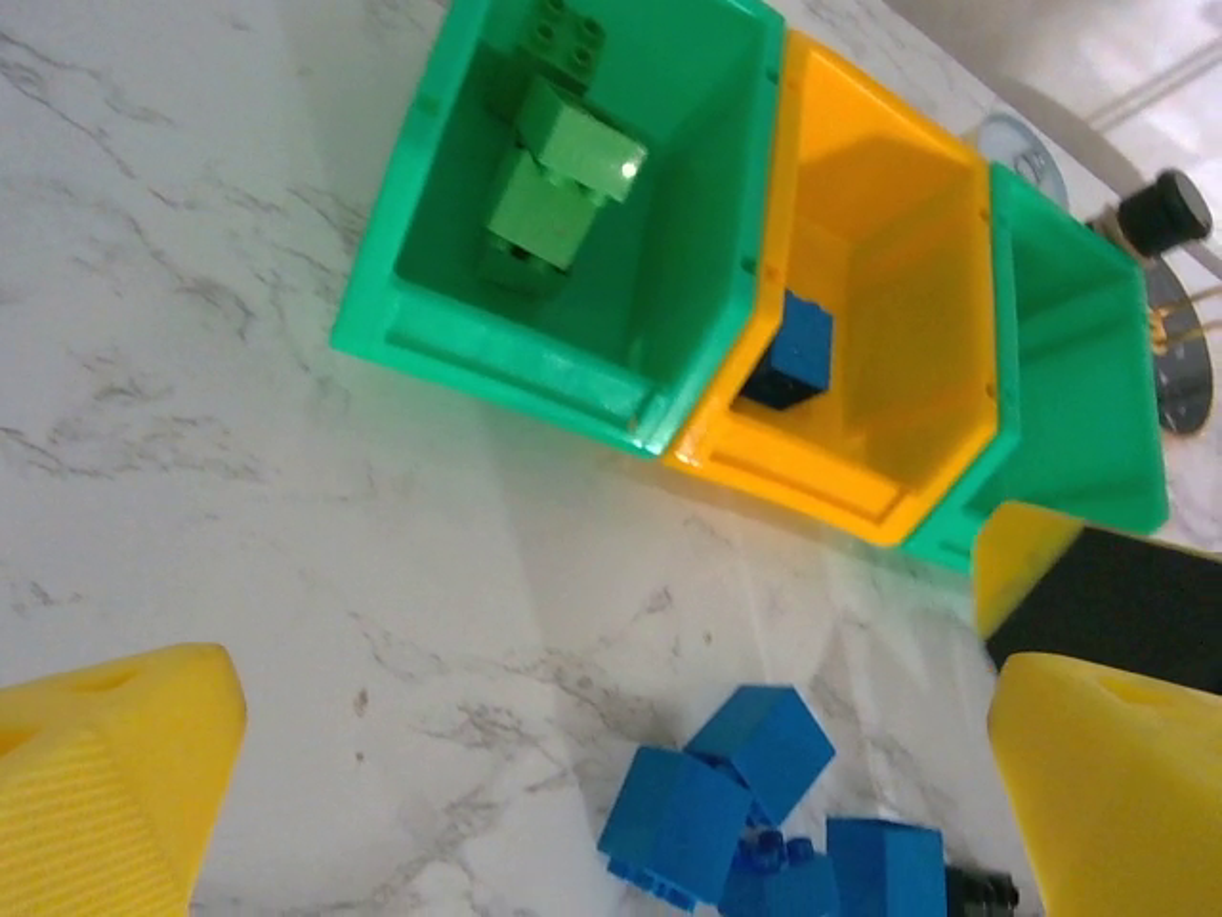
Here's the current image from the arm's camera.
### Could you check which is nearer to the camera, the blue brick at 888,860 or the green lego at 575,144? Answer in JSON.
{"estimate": "green lego"}

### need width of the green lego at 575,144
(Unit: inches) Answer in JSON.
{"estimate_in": 0.8}

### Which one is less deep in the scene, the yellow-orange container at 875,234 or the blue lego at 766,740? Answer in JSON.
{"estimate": "blue lego"}

